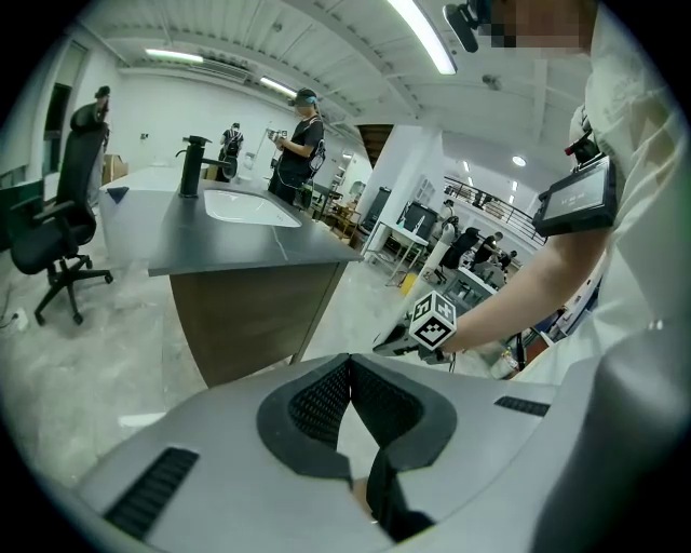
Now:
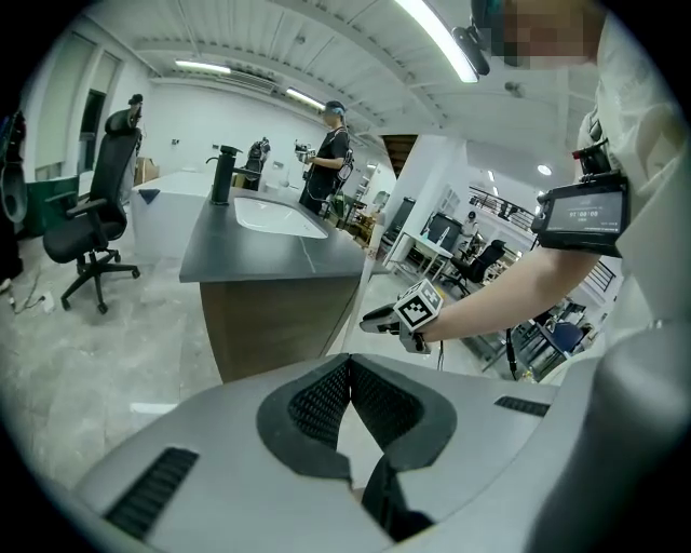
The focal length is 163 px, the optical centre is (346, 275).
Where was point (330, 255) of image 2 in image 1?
[304, 243]
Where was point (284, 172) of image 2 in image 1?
[256, 162]
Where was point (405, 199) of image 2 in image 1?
[381, 189]
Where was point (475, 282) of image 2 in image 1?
[451, 268]
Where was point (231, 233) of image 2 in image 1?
[201, 225]
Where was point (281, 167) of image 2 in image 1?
[253, 158]
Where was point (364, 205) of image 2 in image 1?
[340, 196]
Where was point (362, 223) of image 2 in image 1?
[338, 213]
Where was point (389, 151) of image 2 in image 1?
[365, 141]
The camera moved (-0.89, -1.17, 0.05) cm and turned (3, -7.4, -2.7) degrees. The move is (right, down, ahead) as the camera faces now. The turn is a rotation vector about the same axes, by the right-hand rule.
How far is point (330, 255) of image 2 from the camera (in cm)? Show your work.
Match in image 1: (304, 243)
Lens distortion: small
Corrected for the turn = (304, 243) rotated by (-3, 7.4, 2.7) degrees = (327, 251)
Disparity in y = 251 - 255 = -4 px, too small to triangulate
Depth by eye ≈ 40.7 cm
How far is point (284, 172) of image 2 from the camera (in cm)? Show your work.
Match in image 1: (256, 162)
Lens distortion: too large to triangulate
Depth by eye ≈ 390.5 cm
